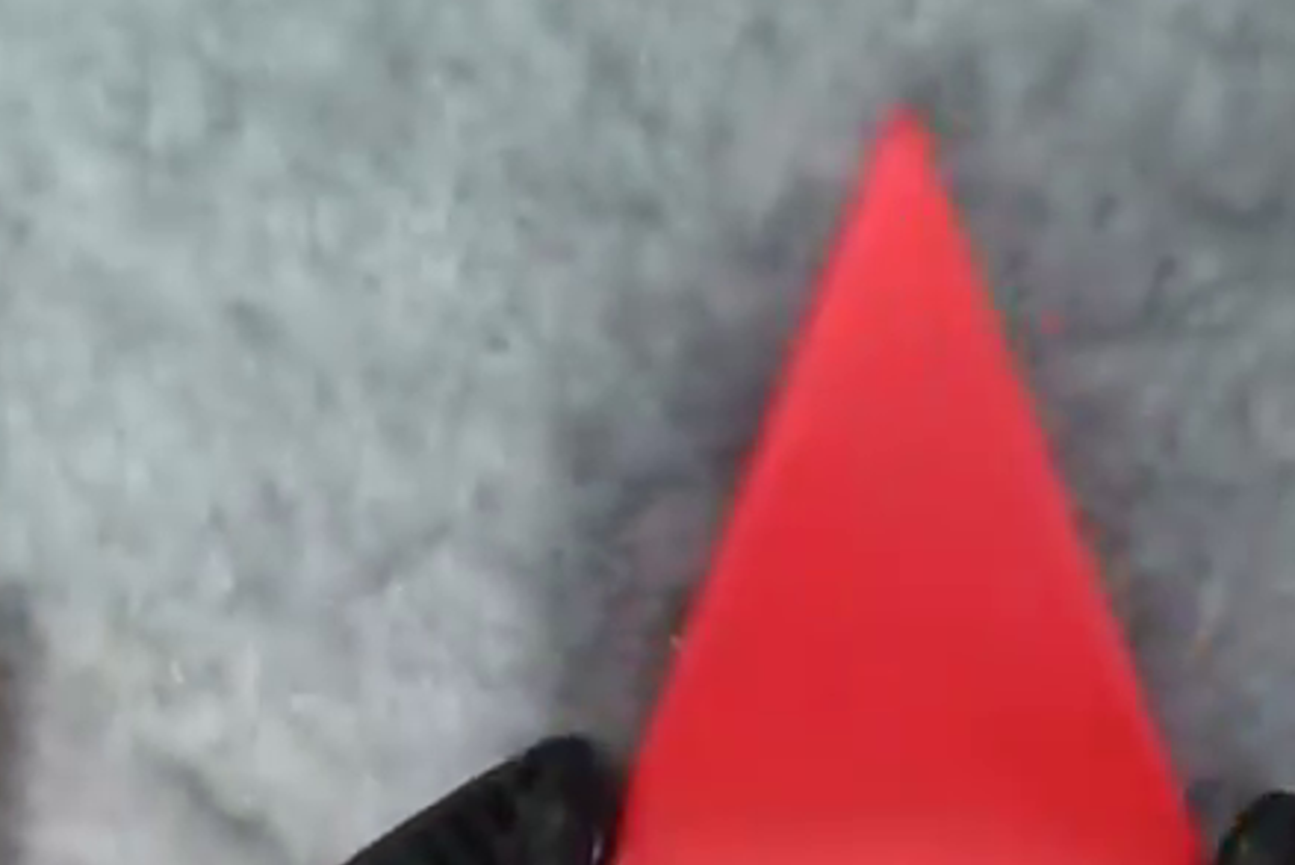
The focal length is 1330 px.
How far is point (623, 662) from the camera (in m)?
0.112
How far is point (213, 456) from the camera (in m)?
0.107
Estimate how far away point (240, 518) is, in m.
0.108
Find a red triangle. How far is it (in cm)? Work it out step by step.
Position in the image: (904, 789)
Edges: (690, 629), (1188, 822)
Apparent size = √((1188 - 690)² + (822 - 629)²) = 534 px
Physical size ≈ 4.5 cm
Distance = focal length × physical size / apparent size = 1330 × 4.5 / 534 = 11.2 cm
